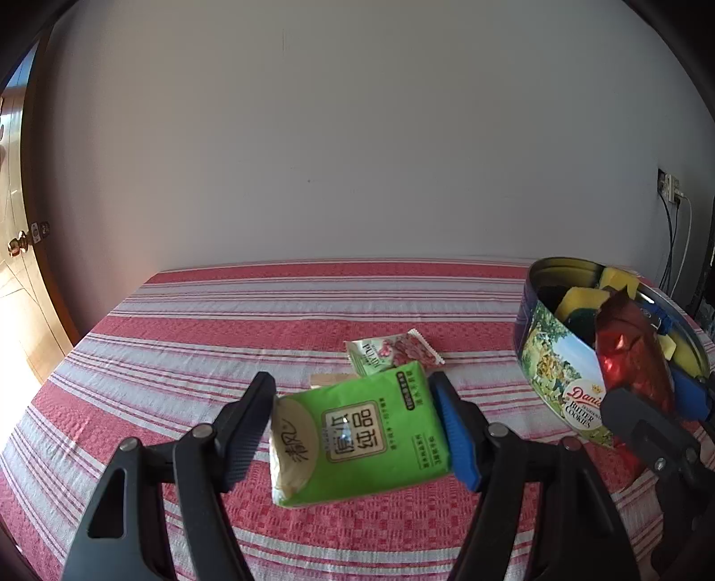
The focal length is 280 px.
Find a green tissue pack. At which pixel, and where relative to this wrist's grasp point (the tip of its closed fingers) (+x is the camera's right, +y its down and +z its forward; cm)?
(362, 438), offset (0.4, 0.8, -4.9)

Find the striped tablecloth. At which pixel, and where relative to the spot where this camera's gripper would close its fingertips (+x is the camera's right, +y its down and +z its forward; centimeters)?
[178, 357], offset (-17.9, 1.8, 11.1)

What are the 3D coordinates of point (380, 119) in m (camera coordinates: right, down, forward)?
(0.044, -0.272, 0.328)

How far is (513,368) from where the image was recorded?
210 millimetres

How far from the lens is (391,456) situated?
7.7cm

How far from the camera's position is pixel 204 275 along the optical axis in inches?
17.12

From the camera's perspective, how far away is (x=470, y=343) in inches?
9.74

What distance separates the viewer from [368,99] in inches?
12.25

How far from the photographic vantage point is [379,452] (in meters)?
0.078

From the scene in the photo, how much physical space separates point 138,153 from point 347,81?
1.308ft

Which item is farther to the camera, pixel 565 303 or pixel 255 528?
pixel 565 303

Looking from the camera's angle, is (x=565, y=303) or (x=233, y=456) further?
(x=565, y=303)

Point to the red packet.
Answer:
[626, 357]

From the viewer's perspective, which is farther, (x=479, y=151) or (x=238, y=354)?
(x=479, y=151)

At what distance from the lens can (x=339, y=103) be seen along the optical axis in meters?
0.315

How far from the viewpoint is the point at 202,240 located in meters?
0.437

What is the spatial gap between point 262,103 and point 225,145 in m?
0.089

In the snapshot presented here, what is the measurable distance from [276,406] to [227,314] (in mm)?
254

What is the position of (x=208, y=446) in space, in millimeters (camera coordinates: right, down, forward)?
(-40, 40, 63)

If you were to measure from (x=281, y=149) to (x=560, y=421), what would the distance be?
1.541 ft
